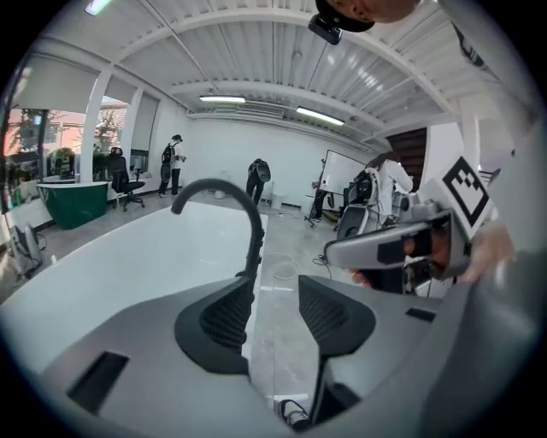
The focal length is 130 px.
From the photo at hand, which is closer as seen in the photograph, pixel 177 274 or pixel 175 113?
pixel 177 274

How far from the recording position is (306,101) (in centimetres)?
240.2

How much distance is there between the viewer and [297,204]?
14.356 ft

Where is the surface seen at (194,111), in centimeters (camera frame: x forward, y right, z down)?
(316.2, -261.6, -341.3)

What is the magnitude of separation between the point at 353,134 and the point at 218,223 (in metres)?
4.661

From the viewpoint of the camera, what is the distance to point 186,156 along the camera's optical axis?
12.257 ft

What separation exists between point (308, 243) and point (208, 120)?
15.649ft

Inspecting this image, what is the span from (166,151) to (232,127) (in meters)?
2.162

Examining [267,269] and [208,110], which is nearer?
[267,269]

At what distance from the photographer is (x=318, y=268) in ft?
4.712

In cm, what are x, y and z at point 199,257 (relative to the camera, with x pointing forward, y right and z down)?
(96.5, -62.1, 35.5)

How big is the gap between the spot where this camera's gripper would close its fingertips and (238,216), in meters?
0.928

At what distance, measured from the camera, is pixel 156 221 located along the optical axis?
2.163ft

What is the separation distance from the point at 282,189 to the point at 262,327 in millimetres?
3864

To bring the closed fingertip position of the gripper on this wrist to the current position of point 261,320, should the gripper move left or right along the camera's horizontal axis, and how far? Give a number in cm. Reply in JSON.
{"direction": "left", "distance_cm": 9.4}

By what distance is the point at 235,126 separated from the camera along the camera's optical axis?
11.711 ft

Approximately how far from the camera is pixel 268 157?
12.817 feet

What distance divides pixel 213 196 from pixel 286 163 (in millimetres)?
2526

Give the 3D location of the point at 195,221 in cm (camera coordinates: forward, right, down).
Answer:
(96.6, -64.6, 5.9)

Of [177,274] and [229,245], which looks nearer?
[177,274]

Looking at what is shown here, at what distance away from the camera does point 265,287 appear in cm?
103.6

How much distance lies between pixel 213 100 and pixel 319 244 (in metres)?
4.175

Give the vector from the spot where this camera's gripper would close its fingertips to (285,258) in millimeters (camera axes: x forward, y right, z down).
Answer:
(1393, 129, 478)

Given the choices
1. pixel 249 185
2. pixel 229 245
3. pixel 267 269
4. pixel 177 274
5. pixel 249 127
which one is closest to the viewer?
pixel 177 274

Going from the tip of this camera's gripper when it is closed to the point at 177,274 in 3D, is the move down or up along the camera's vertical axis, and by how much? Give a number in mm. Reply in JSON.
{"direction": "down", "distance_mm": 350}

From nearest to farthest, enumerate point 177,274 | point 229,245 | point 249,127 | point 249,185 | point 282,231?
point 177,274
point 229,245
point 282,231
point 249,185
point 249,127

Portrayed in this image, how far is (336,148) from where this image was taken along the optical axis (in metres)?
3.792
